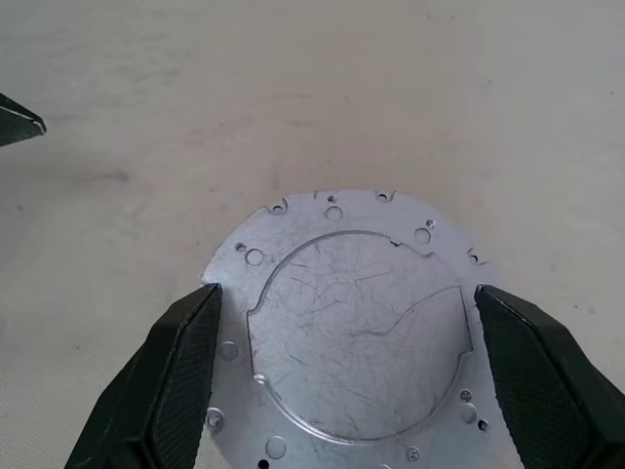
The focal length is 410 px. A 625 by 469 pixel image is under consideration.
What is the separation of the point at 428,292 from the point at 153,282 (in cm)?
10.6

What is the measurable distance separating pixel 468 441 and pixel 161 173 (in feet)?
0.538

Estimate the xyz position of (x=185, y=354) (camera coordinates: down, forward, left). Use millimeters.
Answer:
(23, 75, 24)

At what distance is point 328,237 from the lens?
0.111 meters

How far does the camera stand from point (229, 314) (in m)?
0.102

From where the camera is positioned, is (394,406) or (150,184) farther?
(150,184)

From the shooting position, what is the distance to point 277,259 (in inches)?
4.25

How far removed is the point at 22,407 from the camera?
12.9cm

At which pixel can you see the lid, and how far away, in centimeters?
(347, 337), 9.9 centimeters

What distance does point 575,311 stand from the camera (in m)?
0.148

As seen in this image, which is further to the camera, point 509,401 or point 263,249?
point 263,249

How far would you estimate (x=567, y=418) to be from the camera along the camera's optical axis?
0.217ft

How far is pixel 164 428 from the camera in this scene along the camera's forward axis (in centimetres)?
6.4

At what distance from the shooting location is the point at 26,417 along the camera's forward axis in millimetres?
127

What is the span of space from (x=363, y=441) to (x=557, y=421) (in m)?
0.040

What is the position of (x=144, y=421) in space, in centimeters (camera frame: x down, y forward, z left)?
(2.9, 6.0, 2.6)

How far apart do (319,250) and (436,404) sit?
0.047 m

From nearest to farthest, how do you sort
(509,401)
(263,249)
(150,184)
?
1. (509,401)
2. (263,249)
3. (150,184)
